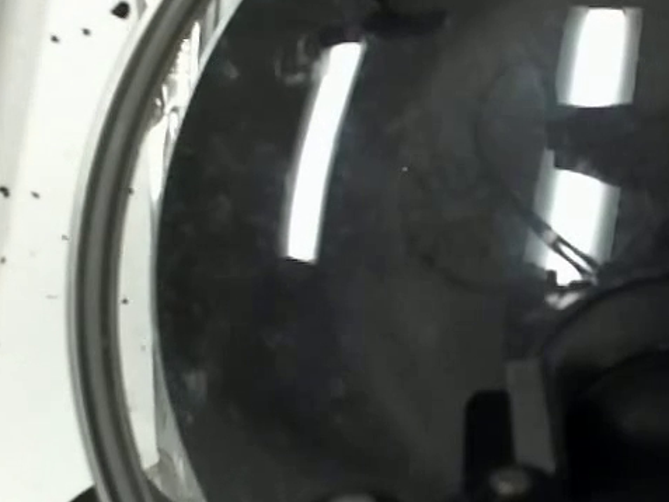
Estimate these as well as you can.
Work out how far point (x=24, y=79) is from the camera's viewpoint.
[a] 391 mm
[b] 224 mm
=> a
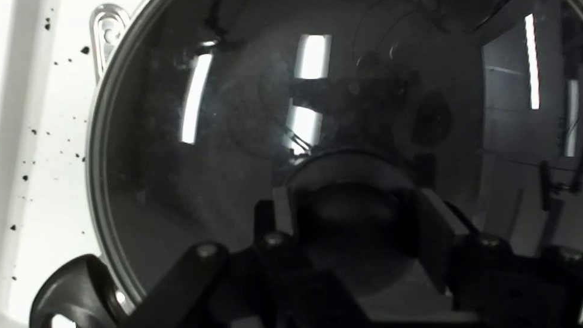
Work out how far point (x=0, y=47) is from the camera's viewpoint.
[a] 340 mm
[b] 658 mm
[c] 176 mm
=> a
